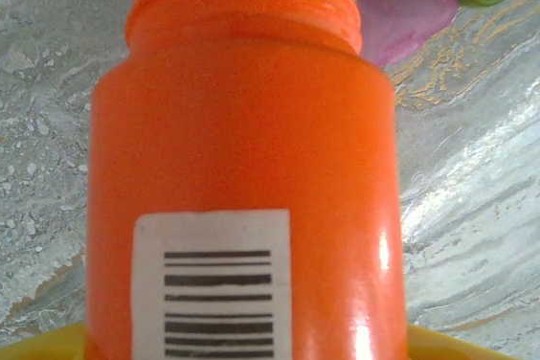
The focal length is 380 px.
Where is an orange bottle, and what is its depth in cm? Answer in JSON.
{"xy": [243, 151], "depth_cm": 5.5}
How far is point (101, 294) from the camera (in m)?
0.060
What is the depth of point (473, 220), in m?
0.120
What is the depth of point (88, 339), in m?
0.063
